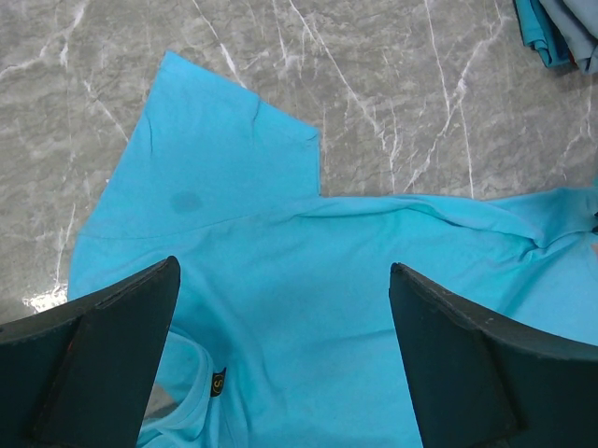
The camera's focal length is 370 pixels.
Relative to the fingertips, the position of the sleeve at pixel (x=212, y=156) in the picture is higher.
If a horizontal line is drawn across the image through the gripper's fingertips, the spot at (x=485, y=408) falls below it.
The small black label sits 6.2 inches from the gripper's fingertips.
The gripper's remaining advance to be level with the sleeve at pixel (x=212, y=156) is 7.2 inches.
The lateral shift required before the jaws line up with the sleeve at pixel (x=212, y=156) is 3.0 inches to the left.
